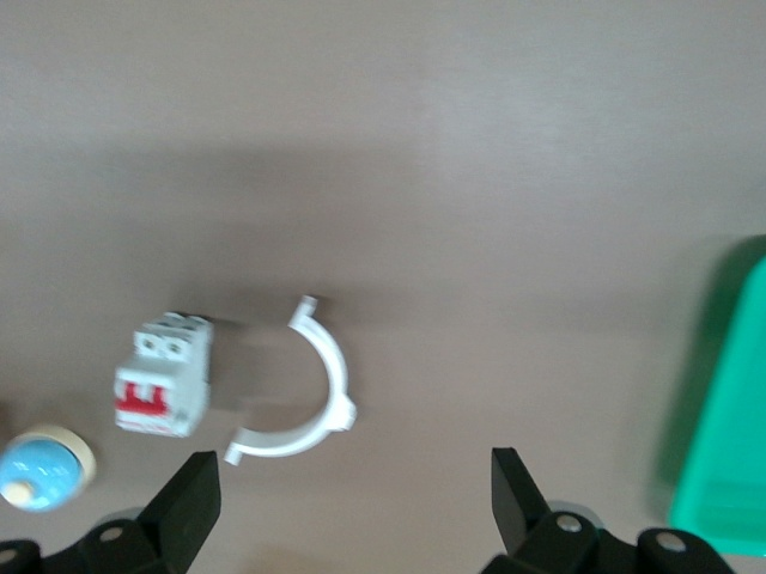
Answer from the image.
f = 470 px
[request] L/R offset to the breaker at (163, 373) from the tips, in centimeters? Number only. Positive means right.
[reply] -13.2
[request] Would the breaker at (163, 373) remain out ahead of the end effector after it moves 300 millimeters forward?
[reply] nope
